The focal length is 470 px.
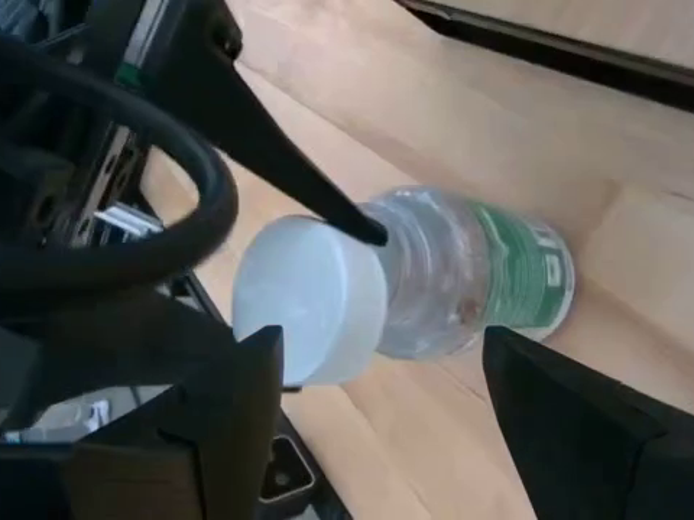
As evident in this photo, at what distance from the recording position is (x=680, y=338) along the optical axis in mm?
178

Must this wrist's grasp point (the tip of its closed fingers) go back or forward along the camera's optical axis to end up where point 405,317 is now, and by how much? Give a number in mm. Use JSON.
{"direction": "forward", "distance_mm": 37}

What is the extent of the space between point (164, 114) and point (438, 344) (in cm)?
10.5

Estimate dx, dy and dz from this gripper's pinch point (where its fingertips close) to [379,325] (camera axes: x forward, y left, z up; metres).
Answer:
(0.018, 0.001, 0.002)

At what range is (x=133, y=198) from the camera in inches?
23.61

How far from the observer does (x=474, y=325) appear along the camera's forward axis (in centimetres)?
15.6

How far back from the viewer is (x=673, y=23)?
0.484 ft

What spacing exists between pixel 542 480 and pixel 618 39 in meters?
0.15

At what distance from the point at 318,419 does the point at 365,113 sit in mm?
209

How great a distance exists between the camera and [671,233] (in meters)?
0.18

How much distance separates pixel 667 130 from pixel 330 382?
6.61 inches

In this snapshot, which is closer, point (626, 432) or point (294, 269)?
point (626, 432)

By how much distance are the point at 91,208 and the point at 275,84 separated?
0.29 meters

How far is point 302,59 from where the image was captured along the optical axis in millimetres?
364

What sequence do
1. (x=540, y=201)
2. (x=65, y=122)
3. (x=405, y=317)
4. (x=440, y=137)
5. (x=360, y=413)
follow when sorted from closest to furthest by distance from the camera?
(x=65, y=122), (x=405, y=317), (x=540, y=201), (x=440, y=137), (x=360, y=413)

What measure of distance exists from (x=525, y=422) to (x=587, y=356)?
5.35 inches

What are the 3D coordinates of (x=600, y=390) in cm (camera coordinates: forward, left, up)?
(7.2, -3.9, -2.0)

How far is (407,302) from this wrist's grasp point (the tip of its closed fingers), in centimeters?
3.7

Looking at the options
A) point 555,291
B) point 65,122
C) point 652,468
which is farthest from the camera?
point 555,291

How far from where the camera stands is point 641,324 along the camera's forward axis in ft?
0.62

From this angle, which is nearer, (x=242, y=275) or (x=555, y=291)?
(x=242, y=275)

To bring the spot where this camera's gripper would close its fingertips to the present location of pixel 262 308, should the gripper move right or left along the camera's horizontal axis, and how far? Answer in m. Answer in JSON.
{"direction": "left", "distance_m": 0.034}

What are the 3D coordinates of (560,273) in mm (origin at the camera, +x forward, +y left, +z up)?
(186, -85, -5)

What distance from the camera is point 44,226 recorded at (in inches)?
4.47

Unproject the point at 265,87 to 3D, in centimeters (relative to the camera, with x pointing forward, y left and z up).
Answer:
(40.1, 7.0, 14.8)

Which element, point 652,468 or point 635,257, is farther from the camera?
point 635,257

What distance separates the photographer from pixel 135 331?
5.30 inches
